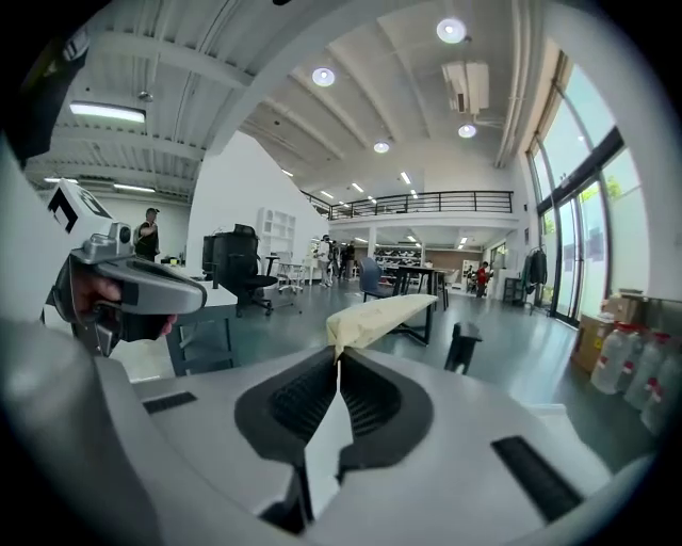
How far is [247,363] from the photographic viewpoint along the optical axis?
3.067 feet

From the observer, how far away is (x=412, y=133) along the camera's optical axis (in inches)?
185.44

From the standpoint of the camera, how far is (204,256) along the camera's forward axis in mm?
2034

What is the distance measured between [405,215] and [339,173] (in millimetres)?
4393

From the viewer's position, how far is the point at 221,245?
77.30 inches

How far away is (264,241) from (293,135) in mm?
5411

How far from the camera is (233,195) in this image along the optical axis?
106.99 inches

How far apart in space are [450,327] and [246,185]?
456.1 centimetres

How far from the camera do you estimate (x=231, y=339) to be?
0.790 metres

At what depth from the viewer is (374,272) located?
6.491 feet

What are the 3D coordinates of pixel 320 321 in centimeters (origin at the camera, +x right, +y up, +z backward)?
(-27.3, -63.1, -189.7)

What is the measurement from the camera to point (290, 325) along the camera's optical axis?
168.4 centimetres

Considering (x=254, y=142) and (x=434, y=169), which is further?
(x=434, y=169)

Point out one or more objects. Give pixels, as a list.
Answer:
- pack [383, 312]

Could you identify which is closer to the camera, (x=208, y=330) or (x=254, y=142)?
(x=208, y=330)

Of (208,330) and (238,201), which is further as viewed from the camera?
(238,201)

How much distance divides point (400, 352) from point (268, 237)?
11.872 ft

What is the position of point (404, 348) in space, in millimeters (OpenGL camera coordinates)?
(567, -720, -1338)
